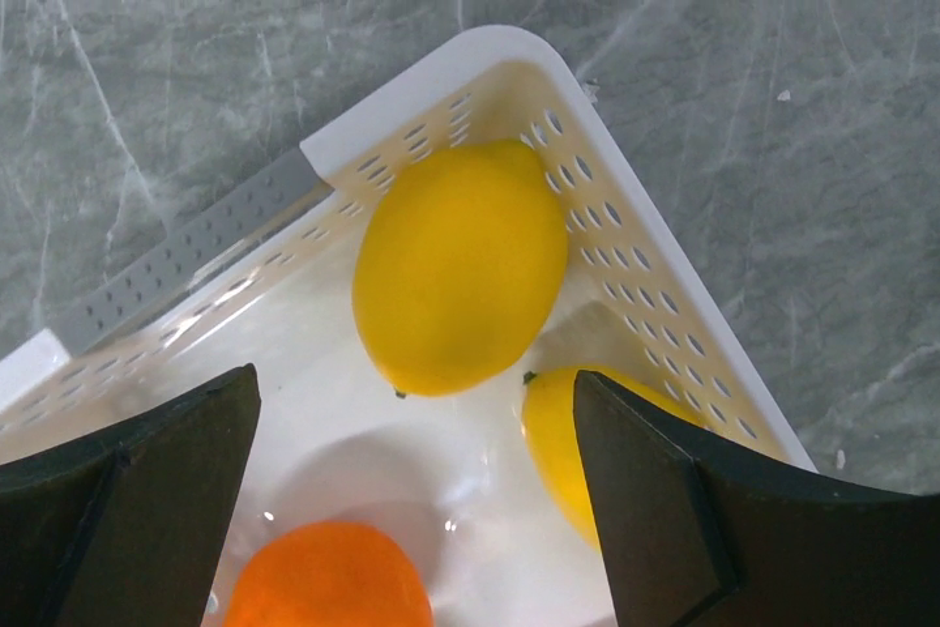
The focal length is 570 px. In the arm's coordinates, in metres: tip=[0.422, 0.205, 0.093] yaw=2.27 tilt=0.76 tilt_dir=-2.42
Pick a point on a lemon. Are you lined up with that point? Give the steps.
Lemon: pixel (461, 264)
Where the gripper would land, going straight down: (422, 362)
Error right in the picture ≈ 0.012 m
Error up in the picture ≈ 0.031 m
Picture right, in the arm's axes = (cos(yaw), sin(yaw)) = (cos(2.27), sin(2.27)) = (-0.644, 0.765)
Picture up, in the arm's axes = (-sin(yaw), cos(yaw)) = (-0.765, -0.644)
Move = error right × picture right + error up × picture up = 0.012 × (-0.644, 0.765) + 0.031 × (-0.765, -0.644) = (-0.031, -0.011) m
Target = tip + move = (0.422, 0.205) + (-0.031, -0.011) = (0.391, 0.194) m
Distance to move = √((-0.031)² + (-0.011)²) = 0.033 m
Lined up (within 0.02 m)? 0.033 ≥ 0.02, so no
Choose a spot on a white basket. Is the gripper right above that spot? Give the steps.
White basket: pixel (410, 464)
Where the gripper would land, going straight down: (422, 362)
Error right in the picture ≈ -0.008 m
Error up in the picture ≈ -0.053 m
Picture right, in the arm's axes = (cos(yaw), sin(yaw)) = (cos(2.27), sin(2.27)) = (-0.644, 0.765)
Picture up, in the arm's axes = (-sin(yaw), cos(yaw)) = (-0.765, -0.644)
Move = error right × picture right + error up × picture up = -0.008 × (-0.644, 0.765) + (-0.053) × (-0.765, -0.644) = (0.046, 0.028) m
Target = tip + move = (0.422, 0.205) + (0.046, 0.028) = (0.468, 0.233) m
Distance to move = √(0.046² + 0.028²) = 0.054 m
Lined up (within 0.02 m)? 0.054 ≥ 0.02, so no
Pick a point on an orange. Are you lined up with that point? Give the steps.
Orange: pixel (329, 578)
Where the gripper would land, going straight down: (422, 362)
Error right in the picture ≈ -0.031 m
Error up in the picture ≈ -0.071 m
Picture right, in the arm's axes = (cos(yaw), sin(yaw)) = (cos(2.27), sin(2.27)) = (-0.644, 0.765)
Picture up, in the arm's axes = (-sin(yaw), cos(yaw)) = (-0.765, -0.644)
Move = error right × picture right + error up × picture up = -0.031 × (-0.644, 0.765) + (-0.071) × (-0.765, -0.644) = (0.074, 0.022) m
Target = tip + move = (0.422, 0.205) + (0.074, 0.022) = (0.496, 0.227) m
Distance to move = √(0.074² + 0.022²) = 0.077 m
Lined up (within 0.02 m)? 0.077 ≥ 0.02, so no
